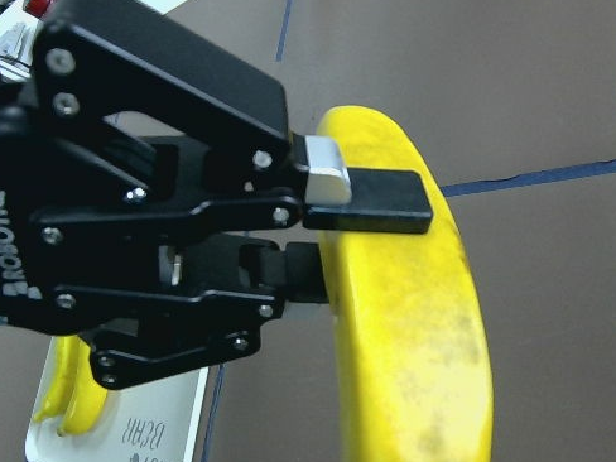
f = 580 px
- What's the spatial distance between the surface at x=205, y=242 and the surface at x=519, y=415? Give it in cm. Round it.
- Around 28 centimeters.
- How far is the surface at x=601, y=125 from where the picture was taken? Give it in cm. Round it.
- Around 40 centimeters.
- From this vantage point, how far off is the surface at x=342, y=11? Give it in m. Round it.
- Around 0.65 meters.
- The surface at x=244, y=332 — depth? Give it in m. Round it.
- Around 0.20 meters.
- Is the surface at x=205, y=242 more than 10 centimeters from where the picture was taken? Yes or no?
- Yes.
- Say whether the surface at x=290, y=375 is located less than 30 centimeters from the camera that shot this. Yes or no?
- No.
